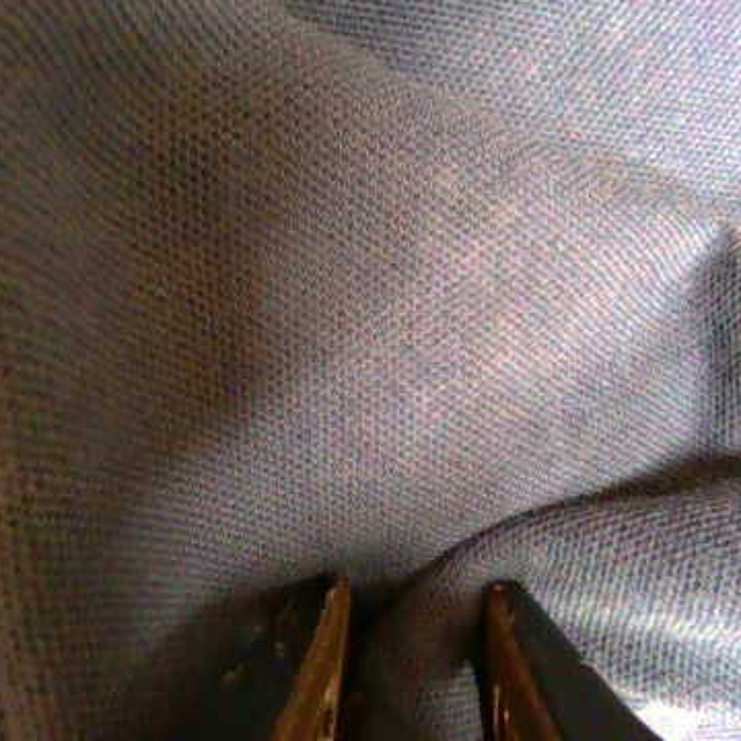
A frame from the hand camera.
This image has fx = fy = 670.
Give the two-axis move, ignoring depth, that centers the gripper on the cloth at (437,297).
Right: 3 millimeters and up: 44 millimeters
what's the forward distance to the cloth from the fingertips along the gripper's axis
8 millimeters
